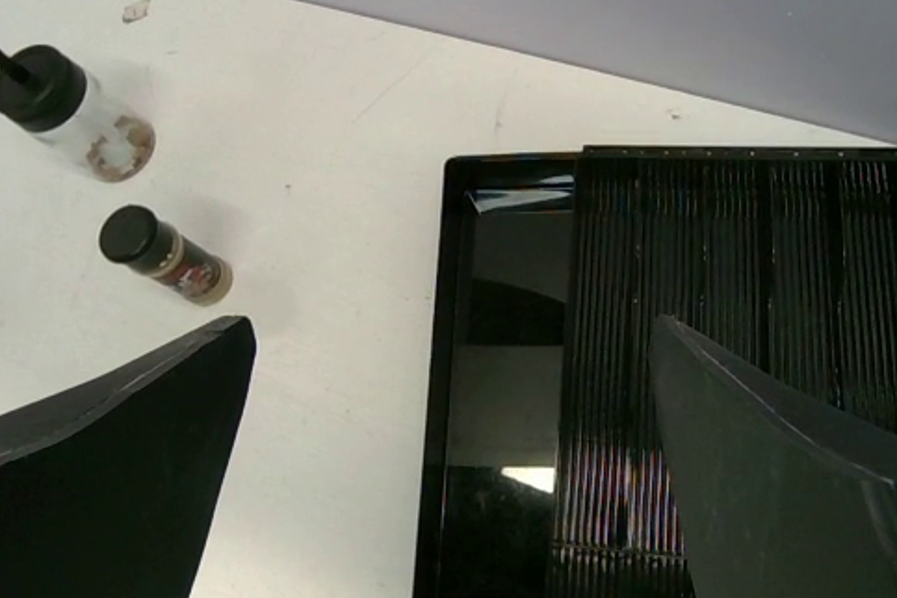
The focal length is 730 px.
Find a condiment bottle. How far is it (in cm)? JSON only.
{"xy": [41, 90], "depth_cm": 52.1}
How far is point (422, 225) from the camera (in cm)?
54.8
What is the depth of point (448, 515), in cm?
46.7
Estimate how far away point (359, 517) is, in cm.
48.0
